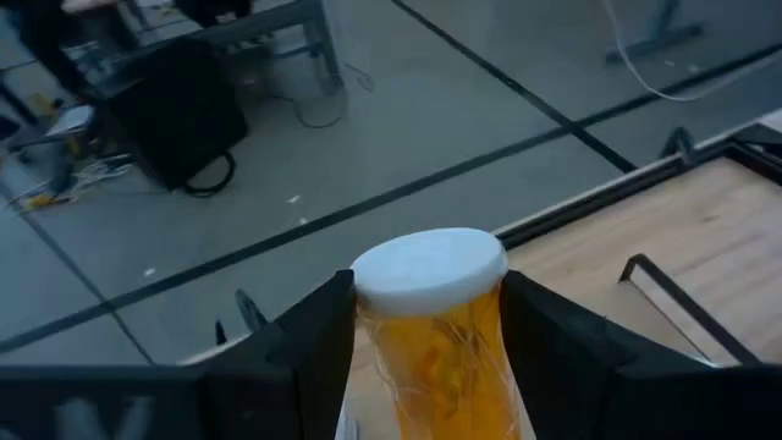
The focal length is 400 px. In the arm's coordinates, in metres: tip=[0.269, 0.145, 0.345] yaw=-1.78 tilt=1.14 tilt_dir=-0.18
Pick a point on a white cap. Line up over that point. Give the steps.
White cap: at (430, 269)
Where the gripper would land: (430, 292)
Offset right in the picture ≈ 0.000 m
Offset up in the picture ≈ 0.000 m
Picture right, in the arm's axes = (cos(yaw), sin(yaw)) = (cos(-1.78), sin(-1.78)) = (-0.208, -0.978)
Picture up, in the arm's axes = (-sin(yaw), cos(yaw)) = (0.978, -0.208)
Move = offset right × picture right + offset up × picture up = 0.000 × (-0.208, -0.978) + 0.000 × (0.978, -0.208) = (0.000, 0.000) m
Goal = tip + move = (0.269, 0.145) + (0.000, 0.000) = (0.269, 0.145) m
Distance to move = √(0.000² + 0.000²) = 0.000 m
Lined up before moving (within 0.02 m)? 0.000 < 0.02, so yes
